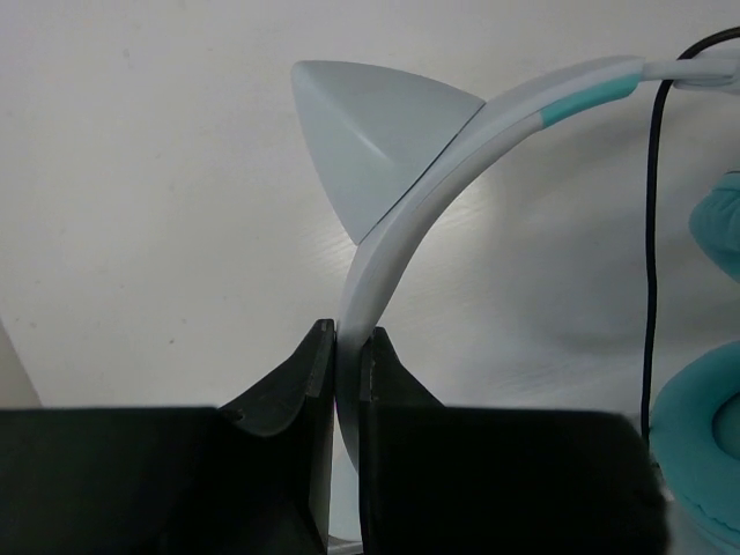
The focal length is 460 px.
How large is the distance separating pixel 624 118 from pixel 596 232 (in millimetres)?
62

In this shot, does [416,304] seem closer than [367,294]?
No

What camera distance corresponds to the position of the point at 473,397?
30.0cm

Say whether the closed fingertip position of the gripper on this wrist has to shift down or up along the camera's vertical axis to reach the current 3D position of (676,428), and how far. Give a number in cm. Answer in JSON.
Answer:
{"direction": "down", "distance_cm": 3.7}

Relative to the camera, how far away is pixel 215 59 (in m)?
0.319

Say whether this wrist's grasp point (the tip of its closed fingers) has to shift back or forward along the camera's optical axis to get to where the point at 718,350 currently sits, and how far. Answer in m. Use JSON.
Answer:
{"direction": "forward", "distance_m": 0.029}

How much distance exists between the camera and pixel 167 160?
352mm

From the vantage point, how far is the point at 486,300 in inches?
11.19

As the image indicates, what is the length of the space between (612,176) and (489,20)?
110 mm

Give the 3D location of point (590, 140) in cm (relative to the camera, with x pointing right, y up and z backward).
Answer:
(12.0, 7.7, -24.6)

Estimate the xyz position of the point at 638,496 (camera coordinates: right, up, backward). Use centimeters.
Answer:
(1.8, -1.4, -3.0)

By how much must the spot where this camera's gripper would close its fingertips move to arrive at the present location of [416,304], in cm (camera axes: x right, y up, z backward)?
(3.7, 0.1, -15.2)

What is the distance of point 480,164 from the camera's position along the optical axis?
10.6 centimetres

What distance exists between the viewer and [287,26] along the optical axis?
0.969 ft

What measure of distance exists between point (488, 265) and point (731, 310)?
0.128 m

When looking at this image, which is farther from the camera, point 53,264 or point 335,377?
point 53,264

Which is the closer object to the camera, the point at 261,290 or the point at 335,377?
the point at 335,377

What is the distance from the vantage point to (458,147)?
10.6 cm

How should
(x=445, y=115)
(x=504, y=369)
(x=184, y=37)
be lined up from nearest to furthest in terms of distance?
(x=445, y=115) → (x=504, y=369) → (x=184, y=37)

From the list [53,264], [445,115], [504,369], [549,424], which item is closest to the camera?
[549,424]

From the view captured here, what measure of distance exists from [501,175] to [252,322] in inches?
8.31

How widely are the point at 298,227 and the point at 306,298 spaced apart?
52 millimetres

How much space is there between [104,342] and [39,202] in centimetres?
14.2

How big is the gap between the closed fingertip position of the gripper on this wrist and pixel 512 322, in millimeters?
162

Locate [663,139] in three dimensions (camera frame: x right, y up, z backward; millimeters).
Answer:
(153, 74, -234)

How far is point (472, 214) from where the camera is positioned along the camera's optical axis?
0.908 feet

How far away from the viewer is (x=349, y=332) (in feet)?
0.399
